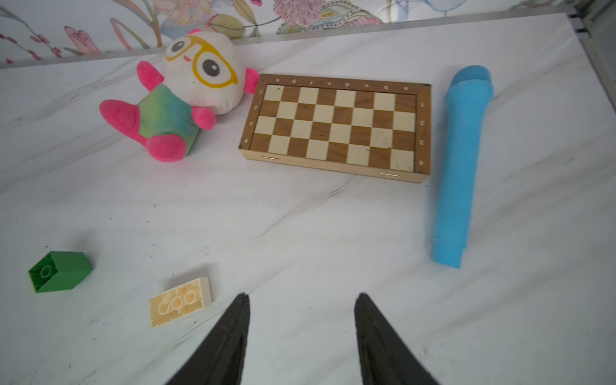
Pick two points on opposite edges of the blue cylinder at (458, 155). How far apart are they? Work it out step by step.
Real size: about 22.5 cm
Edges: (439, 263), (474, 66)
Size in pixels = sqrt((474 - 439)^2 + (263 - 66)^2) = 200 px
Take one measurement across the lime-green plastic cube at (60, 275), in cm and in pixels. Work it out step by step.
Real size: about 4.6 cm
Edges: (58, 251), (62, 290)
Size in pixels = sqrt((62 - 58)^2 + (290 - 251)^2) = 39 px
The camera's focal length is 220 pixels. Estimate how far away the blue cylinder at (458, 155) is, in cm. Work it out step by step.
Distance = focal length * real size / size in pixels = 220 * 22.5 / 200 = 24.8 cm
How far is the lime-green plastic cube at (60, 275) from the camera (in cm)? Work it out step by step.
Distance = focal length * real size / size in pixels = 220 * 4.6 / 39 = 25.9 cm
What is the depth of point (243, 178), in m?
0.307
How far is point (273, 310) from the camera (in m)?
0.251
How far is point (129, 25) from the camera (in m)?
0.410
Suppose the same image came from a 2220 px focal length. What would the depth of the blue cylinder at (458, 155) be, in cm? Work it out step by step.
Distance = focal length * real size / size in pixels = 2220 * 22.5 / 200 = 249.8 cm
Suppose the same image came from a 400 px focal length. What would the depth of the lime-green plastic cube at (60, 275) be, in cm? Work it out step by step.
Distance = focal length * real size / size in pixels = 400 * 4.6 / 39 = 47.2 cm
